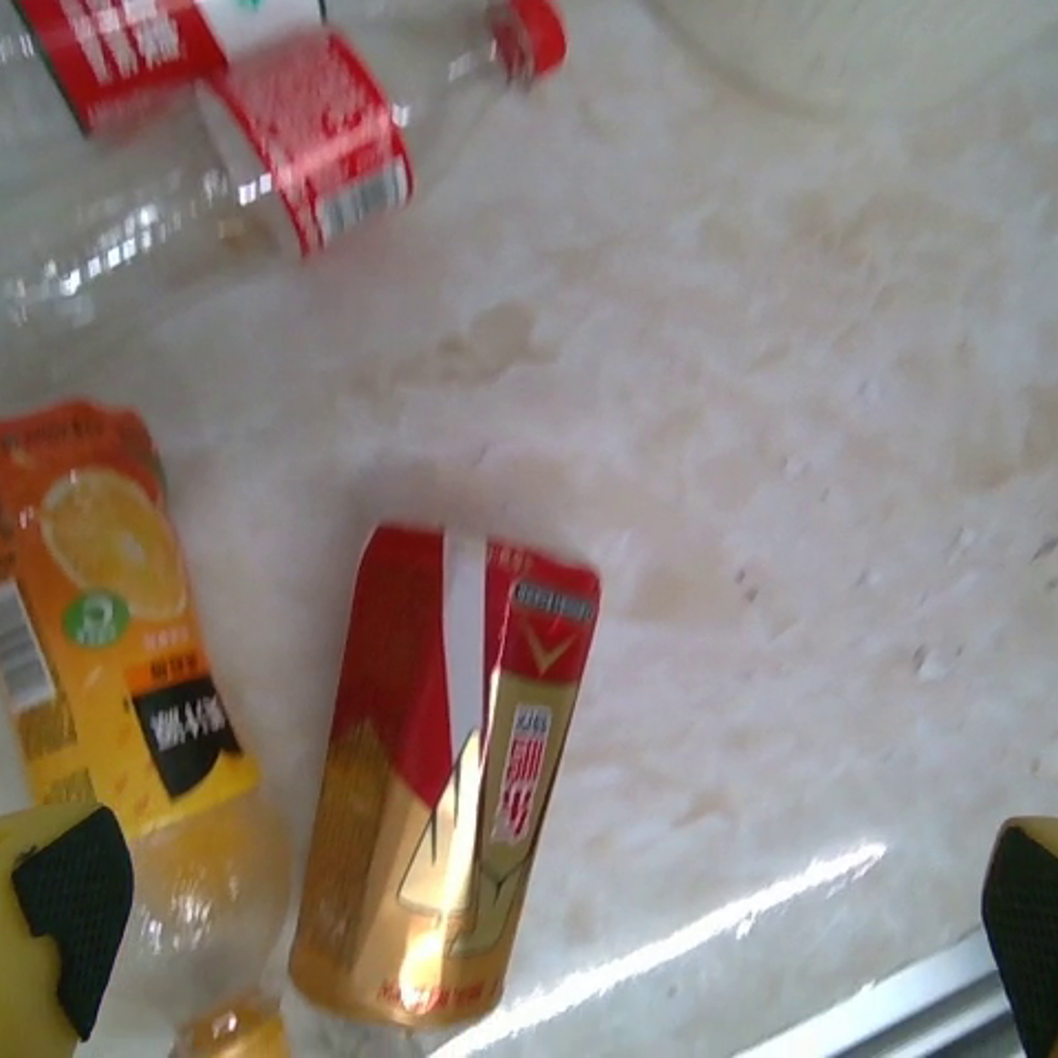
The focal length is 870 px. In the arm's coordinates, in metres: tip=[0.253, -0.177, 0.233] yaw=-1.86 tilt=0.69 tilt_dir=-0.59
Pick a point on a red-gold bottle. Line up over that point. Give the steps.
Red-gold bottle: pixel (455, 772)
Going straight down, the gripper lands at: (428, 766)
Gap right in the picture ~ 0.007 m
Gap up in the picture ~ -0.002 m
Picture right, in the arm's axes = (cos(yaw), sin(yaw)) = (cos(-1.86), sin(-1.86)) = (-0.285, -0.958)
Picture up, in the arm's axes = (-sin(yaw), cos(yaw)) = (0.958, -0.285)
Move = gap right * picture right + gap up * picture up = 0.007 * (-0.285, -0.958) + (-0.002) * (0.958, -0.285) = (-0.004, -0.006) m
Goal = tip + move = (0.253, -0.177) + (-0.004, -0.006) = (0.249, -0.183) m
Length of the move = sqrt((-0.004)**2 + (-0.006)**2) = 0.007 m
Already lined up (within 0.02 m)? 0.007 < 0.02, so yes
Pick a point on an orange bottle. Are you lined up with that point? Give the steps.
Orange bottle: pixel (91, 640)
Going straight down, the gripper lands at: (428, 766)
Gap right in the picture ~ -0.091 m
Gap up in the picture ~ 0.032 m
Picture right, in the arm's axes = (cos(yaw), sin(yaw)) = (cos(-1.86), sin(-1.86)) = (-0.285, -0.958)
Picture up, in the arm's axes = (-sin(yaw), cos(yaw)) = (0.958, -0.285)
Move = gap right * picture right + gap up * picture up = -0.091 * (-0.285, -0.958) + 0.032 * (0.958, -0.285) = (0.057, 0.078) m
Goal = tip + move = (0.253, -0.177) + (0.057, 0.078) = (0.310, -0.099) m
Length of the move = sqrt(0.057**2 + 0.078**2) = 0.097 m
Lined up (within 0.02 m)? 0.097 >= 0.02, so no
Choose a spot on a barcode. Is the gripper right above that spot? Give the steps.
Barcode: pixel (9, 653)
Going straight down, the gripper lands at: (428, 766)
Gap right in the picture ~ -0.112 m
Gap up in the picture ~ 0.029 m
Picture right, in the arm's axes = (cos(yaw), sin(yaw)) = (cos(-1.86), sin(-1.86)) = (-0.285, -0.958)
Picture up, in the arm's axes = (-sin(yaw), cos(yaw)) = (0.958, -0.285)
Move = gap right * picture right + gap up * picture up = -0.112 * (-0.285, -0.958) + 0.029 * (0.958, -0.285) = (0.060, 0.099) m
Goal = tip + move = (0.253, -0.177) + (0.060, 0.099) = (0.313, -0.078) m
Length of the move = sqrt(0.060**2 + 0.099**2) = 0.116 m
Lined up (within 0.02 m)? 0.116 >= 0.02, so no
